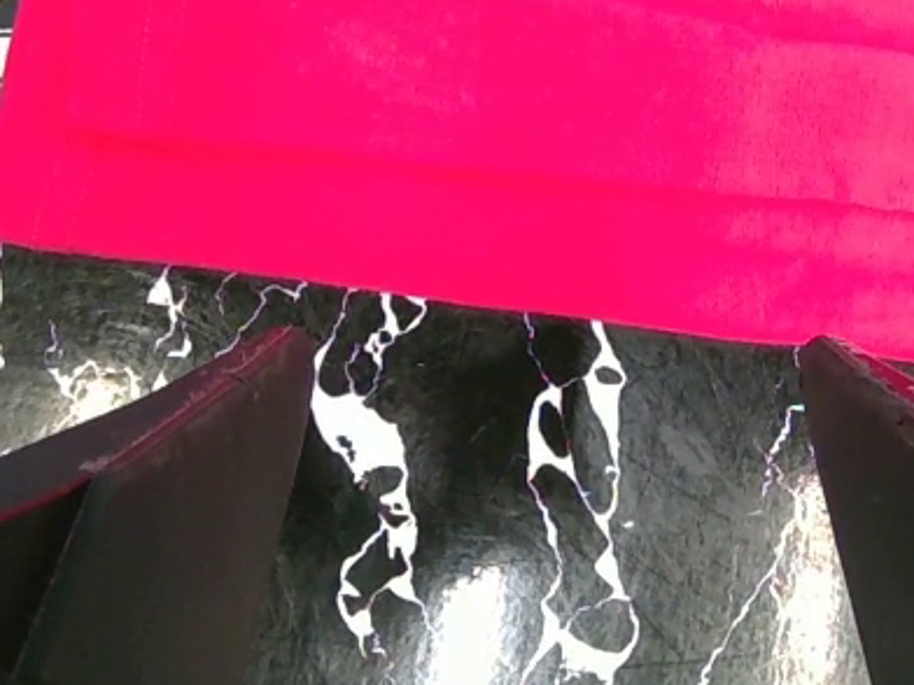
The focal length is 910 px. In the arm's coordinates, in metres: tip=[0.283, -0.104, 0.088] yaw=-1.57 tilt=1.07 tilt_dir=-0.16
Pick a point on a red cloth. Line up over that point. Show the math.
Red cloth: at (868, 12)
Spot straight below the gripper: (471, 383)
Error right in the image ≈ 0.115 m
Error up in the image ≈ 0.111 m
Image right, in the arm's axes = (cos(yaw), sin(yaw)) = (cos(-1.57), sin(-1.57)) = (0.001, -1.000)
Image up, in the arm's axes = (-sin(yaw), cos(yaw)) = (1.000, 0.001)
Move = error right × image right + error up × image up = 0.115 × (0.001, -1.000) + 0.111 × (1.000, 0.001) = (0.111, -0.115) m
Goal = tip + move = (0.283, -0.104) + (0.111, -0.115) = (0.394, -0.219) m
Length of the move = √(0.111² + (-0.115)²) = 0.160 m
Lined up before moving (within 0.02 m)? 0.160 ≥ 0.02, so no
